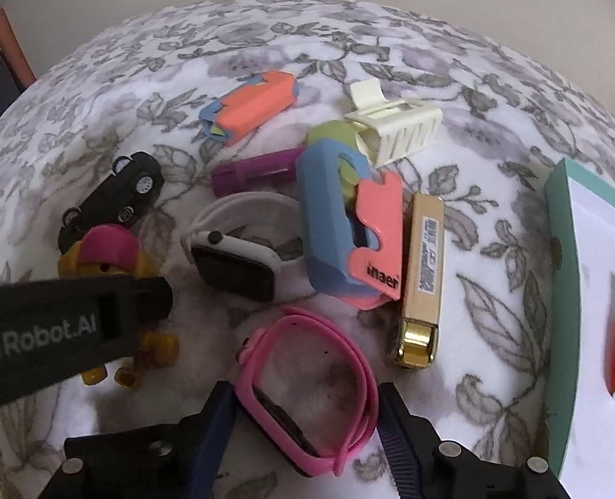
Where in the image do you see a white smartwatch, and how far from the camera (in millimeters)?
(235, 263), 120 millimeters

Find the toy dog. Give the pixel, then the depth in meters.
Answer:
(108, 253), 0.115 meters

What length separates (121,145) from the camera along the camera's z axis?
0.209 meters

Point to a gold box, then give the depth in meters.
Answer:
(423, 273), 0.122 meters

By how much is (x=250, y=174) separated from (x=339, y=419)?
130mm

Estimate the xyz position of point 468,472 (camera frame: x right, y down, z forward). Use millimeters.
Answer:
(41, 52, 55)

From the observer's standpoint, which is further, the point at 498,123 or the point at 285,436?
the point at 498,123

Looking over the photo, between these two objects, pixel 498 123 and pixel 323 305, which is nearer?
pixel 323 305

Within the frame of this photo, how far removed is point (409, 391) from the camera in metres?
0.117

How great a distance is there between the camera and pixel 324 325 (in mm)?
120

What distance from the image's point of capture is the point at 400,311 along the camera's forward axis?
0.120 meters

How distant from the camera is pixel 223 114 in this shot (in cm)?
18.1

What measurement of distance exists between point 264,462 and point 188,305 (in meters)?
0.080

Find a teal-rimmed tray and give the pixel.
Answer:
[561, 279]

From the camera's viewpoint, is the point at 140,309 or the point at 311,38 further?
the point at 311,38

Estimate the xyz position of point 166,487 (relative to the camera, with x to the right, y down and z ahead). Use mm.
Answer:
(-34, 55, 53)

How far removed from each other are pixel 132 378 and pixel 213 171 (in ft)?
0.385

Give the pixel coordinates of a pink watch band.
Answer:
[311, 395]

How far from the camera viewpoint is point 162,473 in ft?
0.184

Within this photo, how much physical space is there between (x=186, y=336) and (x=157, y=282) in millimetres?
29

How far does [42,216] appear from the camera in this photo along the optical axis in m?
0.182

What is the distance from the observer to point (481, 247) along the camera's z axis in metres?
0.151
